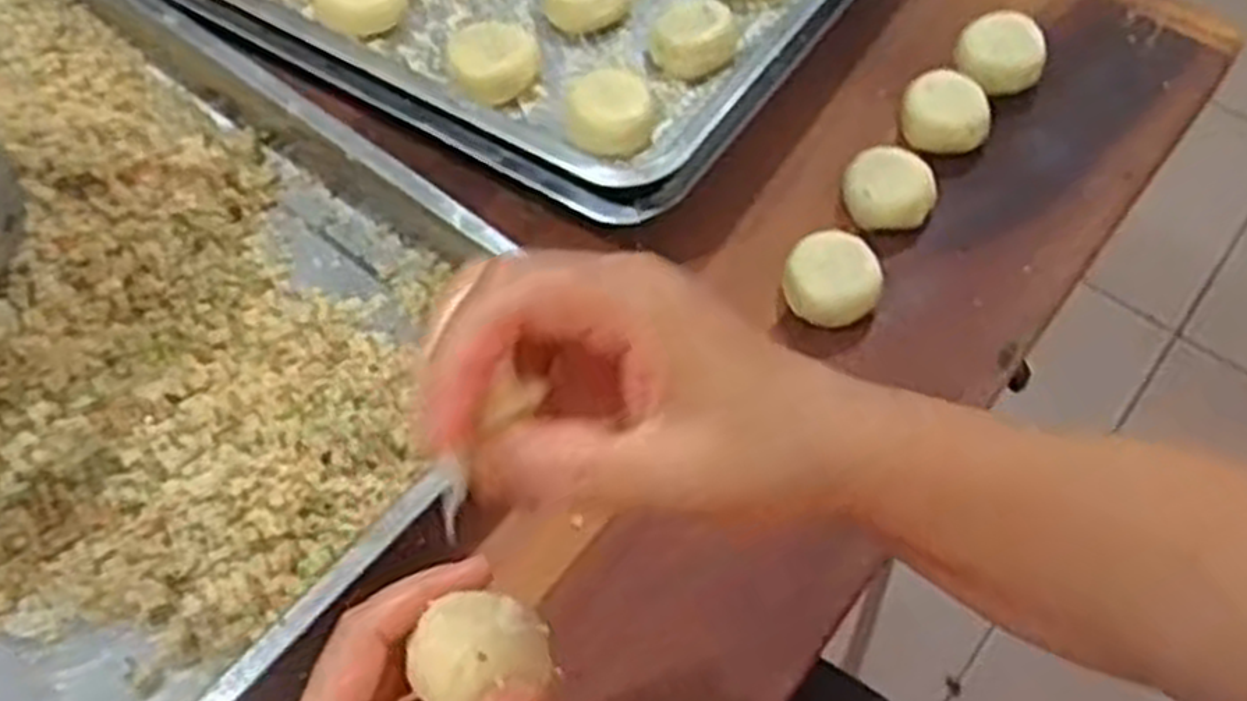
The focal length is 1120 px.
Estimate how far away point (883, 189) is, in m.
0.642
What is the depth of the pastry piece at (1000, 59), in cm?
71.1
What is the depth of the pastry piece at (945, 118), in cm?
68.7
